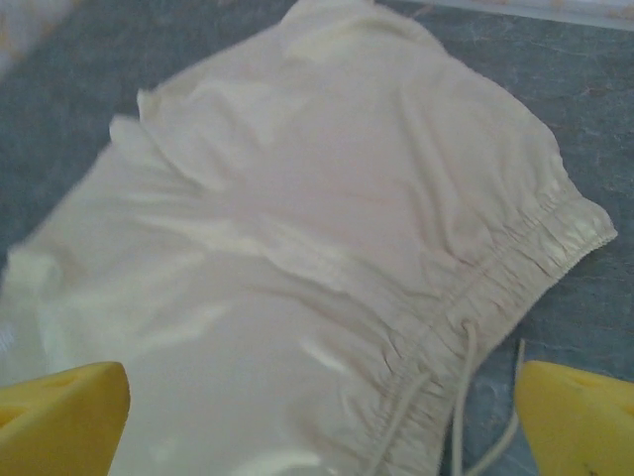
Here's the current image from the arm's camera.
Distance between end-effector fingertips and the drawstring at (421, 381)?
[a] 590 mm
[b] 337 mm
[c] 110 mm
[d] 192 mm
[d] 192 mm
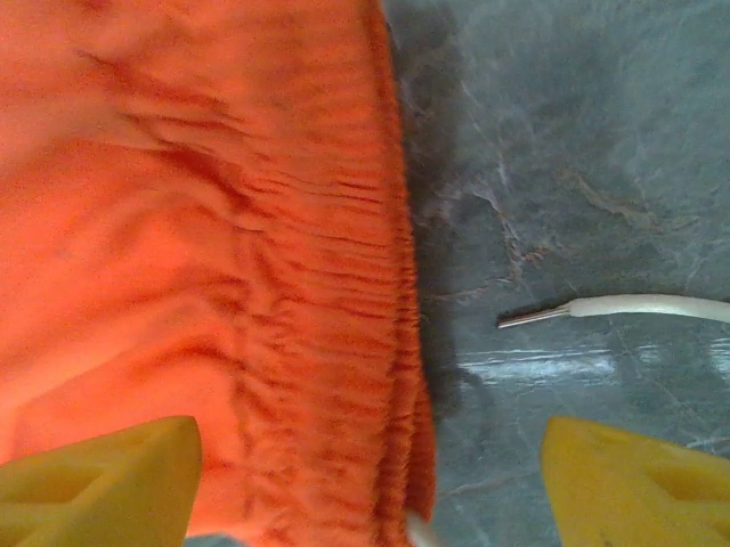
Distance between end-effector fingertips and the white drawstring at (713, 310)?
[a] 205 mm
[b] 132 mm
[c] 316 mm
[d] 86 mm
[d] 86 mm
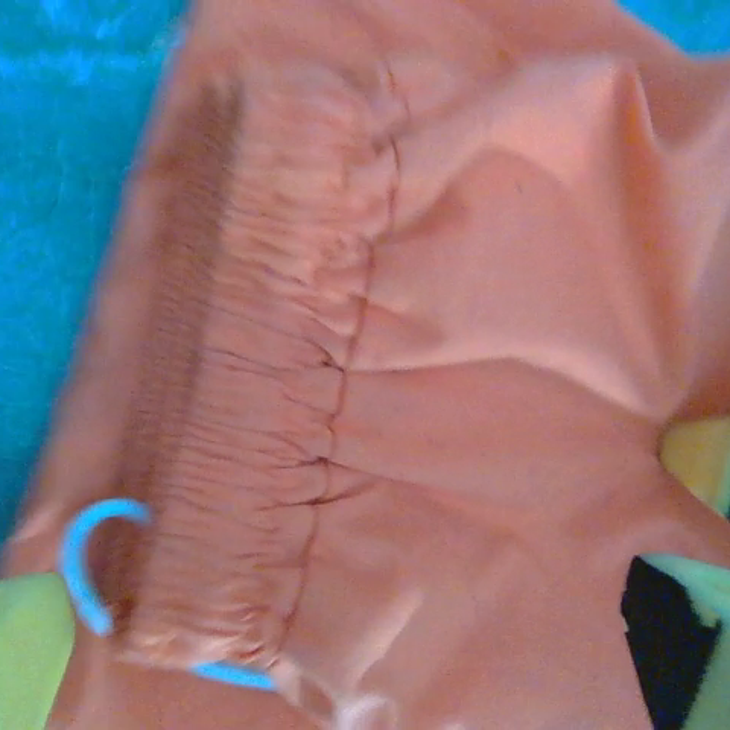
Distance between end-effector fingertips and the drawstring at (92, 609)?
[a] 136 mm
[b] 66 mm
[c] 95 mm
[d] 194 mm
[c] 95 mm
